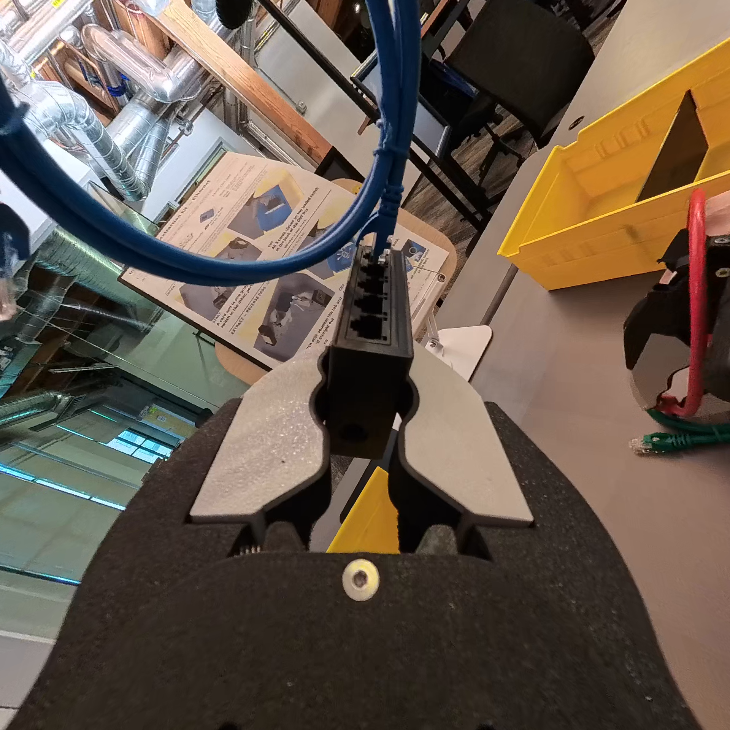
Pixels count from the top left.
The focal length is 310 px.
pixel column 597, row 522 camera distance (metres) = 0.06
pixel column 51, row 603 camera range (metres) = 2.32
pixel column 396, row 13 range from camera (metres) = 0.09
measured depth of the switch at column 371, row 312 (metres) = 0.11
closer to camera (pixel column 681, row 335 vs pixel column 121, row 127) = pixel column 681, row 335
